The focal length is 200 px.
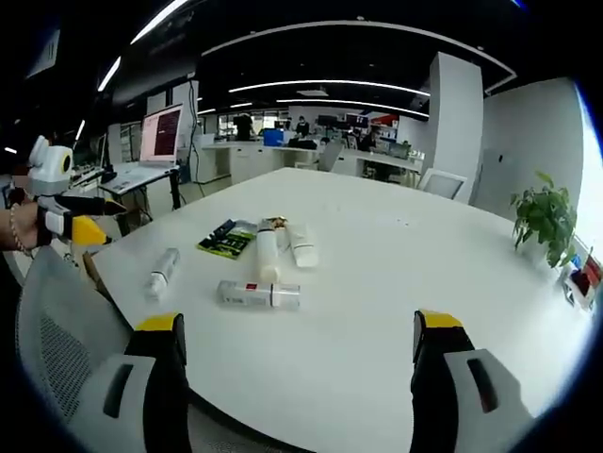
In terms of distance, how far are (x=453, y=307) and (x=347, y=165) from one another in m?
2.287

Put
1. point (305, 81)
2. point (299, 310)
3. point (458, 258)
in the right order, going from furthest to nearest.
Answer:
point (305, 81) > point (458, 258) > point (299, 310)

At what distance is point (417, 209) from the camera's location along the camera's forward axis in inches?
27.18

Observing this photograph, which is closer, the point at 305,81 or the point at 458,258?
the point at 458,258

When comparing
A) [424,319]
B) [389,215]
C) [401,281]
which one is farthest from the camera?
[389,215]

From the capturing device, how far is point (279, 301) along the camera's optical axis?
273 mm

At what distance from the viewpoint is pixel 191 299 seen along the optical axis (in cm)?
27.3

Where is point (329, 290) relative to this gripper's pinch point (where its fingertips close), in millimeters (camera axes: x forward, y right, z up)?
(189, 40, -49)

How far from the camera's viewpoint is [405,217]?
609mm

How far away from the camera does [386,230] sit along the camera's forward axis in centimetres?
51.7

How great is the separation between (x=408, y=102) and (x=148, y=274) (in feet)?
21.975

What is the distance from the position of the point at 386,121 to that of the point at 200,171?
17.001ft

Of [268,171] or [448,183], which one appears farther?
[268,171]

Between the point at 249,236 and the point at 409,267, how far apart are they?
1.205 feet

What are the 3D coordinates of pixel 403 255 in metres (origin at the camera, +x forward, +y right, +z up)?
(0.412, 0.243, -0.065)

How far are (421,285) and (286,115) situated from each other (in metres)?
6.020

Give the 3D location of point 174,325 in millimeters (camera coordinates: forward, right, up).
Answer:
(76, -61, -48)

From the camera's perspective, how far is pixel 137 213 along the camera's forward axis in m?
1.803

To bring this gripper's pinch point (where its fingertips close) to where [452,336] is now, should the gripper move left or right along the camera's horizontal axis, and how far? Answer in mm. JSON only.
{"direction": "right", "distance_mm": 58}

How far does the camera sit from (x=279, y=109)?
5.160 metres

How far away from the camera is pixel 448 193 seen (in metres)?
1.098

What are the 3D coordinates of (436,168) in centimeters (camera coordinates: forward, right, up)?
(217.8, 190.2, 80.9)

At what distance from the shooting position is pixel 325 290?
31.7 cm

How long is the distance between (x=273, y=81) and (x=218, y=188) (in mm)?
3276

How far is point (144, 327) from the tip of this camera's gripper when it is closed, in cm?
10.7

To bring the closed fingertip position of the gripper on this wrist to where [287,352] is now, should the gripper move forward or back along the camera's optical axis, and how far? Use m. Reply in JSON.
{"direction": "forward", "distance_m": 0.085}

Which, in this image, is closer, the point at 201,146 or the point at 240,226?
the point at 240,226
